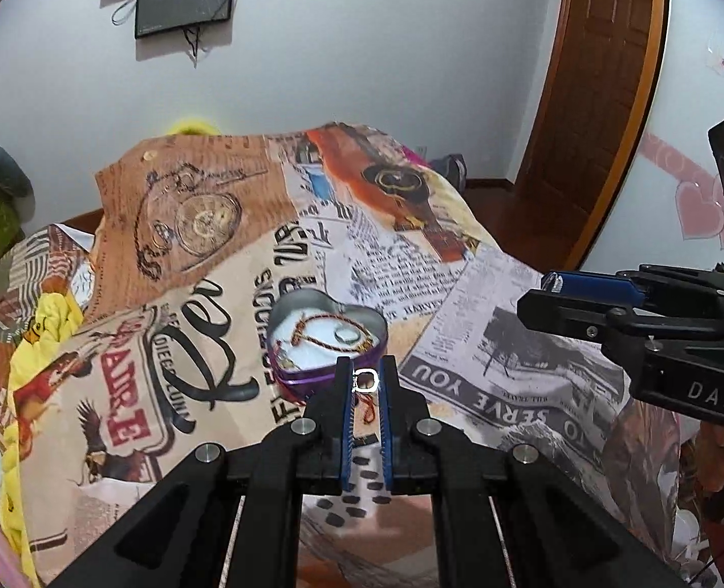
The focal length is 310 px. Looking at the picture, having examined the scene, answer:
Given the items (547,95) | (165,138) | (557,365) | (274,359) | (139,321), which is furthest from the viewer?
(547,95)

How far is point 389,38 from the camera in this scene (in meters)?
1.091

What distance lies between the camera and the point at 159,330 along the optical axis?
248 mm

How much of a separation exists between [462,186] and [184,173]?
138.9 cm

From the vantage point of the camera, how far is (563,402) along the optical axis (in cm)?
20.3

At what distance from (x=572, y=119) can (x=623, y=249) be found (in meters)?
1.074

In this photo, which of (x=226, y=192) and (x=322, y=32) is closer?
(x=226, y=192)

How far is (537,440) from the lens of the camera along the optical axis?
180 millimetres

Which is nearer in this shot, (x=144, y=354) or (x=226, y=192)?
(x=144, y=354)

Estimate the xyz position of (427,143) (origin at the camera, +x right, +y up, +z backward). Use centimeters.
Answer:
(37.2, 85.9, -161.7)

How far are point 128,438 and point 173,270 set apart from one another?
323mm

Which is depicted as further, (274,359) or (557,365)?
(557,365)

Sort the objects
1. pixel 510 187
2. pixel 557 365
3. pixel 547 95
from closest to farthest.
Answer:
pixel 557 365 → pixel 547 95 → pixel 510 187

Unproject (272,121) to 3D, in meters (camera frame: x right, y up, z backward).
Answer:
(-0.405, 0.768, -1.205)

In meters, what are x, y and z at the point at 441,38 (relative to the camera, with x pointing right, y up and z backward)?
(0.397, 1.295, -1.151)

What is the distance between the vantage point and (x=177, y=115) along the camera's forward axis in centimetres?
98.3

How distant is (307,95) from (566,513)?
149.9 centimetres

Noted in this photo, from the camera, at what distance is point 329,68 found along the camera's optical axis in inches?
44.01

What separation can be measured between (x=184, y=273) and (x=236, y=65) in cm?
106.1

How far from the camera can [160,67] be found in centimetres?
79.6

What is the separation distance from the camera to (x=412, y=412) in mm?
88

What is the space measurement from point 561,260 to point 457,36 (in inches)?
54.02

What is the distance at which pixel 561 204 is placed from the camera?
65.17 inches
